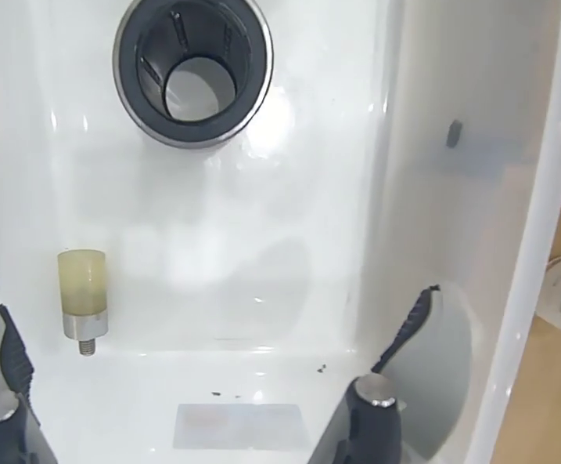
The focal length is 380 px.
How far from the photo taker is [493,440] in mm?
141

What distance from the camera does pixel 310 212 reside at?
210 millimetres

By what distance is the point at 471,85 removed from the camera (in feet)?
0.486

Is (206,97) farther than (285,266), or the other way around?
(285,266)

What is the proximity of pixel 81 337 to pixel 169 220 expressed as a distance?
0.268 ft

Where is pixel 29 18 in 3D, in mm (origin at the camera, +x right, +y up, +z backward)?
(-119, 104, -169)

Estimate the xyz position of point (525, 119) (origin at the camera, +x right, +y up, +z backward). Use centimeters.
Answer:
(6.9, 3.2, -12.3)

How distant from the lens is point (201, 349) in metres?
0.218

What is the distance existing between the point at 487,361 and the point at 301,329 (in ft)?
0.353

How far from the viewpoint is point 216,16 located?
0.433 ft

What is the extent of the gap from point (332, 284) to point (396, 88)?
10.2cm

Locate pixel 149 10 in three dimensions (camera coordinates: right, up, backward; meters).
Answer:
(-0.042, 0.071, -0.121)

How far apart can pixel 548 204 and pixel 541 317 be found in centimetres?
15.4

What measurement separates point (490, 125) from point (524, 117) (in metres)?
0.014

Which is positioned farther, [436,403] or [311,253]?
[311,253]

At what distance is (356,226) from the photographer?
0.215 meters

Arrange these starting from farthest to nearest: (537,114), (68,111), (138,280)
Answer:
(138,280), (68,111), (537,114)

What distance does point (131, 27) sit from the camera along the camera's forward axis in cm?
12.0

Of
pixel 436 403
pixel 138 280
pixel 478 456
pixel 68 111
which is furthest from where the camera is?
pixel 138 280

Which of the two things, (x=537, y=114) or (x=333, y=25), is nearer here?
(x=537, y=114)

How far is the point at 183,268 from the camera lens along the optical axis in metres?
0.206

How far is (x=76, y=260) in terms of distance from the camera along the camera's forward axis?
187 millimetres

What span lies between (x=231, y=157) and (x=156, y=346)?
119 millimetres
